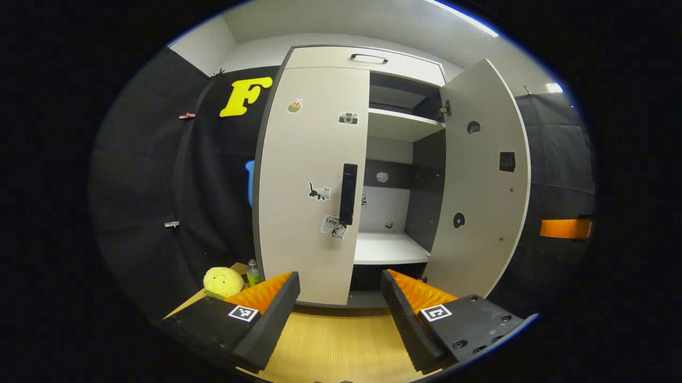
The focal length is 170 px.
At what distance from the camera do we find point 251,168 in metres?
0.757

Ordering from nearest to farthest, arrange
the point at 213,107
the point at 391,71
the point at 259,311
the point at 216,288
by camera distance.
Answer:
the point at 259,311 < the point at 391,71 < the point at 216,288 < the point at 213,107

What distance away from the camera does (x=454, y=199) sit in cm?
35.5

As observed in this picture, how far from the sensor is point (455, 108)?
31.9 centimetres

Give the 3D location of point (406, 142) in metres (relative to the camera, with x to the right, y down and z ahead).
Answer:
(0.284, -0.250, 0.662)

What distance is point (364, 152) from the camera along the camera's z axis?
38.0 cm

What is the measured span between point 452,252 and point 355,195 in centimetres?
29.3

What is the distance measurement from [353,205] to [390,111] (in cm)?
30.4

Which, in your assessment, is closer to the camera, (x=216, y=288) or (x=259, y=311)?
(x=259, y=311)

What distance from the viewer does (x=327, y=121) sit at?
37.5cm

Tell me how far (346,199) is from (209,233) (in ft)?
2.991

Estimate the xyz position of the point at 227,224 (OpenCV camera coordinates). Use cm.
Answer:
(-62.3, 18.9, 78.0)

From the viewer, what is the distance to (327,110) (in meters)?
0.372

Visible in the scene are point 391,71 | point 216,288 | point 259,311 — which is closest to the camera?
point 259,311

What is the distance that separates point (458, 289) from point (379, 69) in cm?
68.2

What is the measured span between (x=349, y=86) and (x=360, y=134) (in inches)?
6.45

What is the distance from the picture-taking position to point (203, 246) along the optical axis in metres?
0.749

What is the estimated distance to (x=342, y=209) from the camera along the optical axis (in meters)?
0.362

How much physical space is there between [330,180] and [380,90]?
419 mm

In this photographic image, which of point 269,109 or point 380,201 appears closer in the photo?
point 269,109

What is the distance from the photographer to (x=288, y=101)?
37.1 centimetres

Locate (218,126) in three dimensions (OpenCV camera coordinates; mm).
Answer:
(-688, -432, 709)
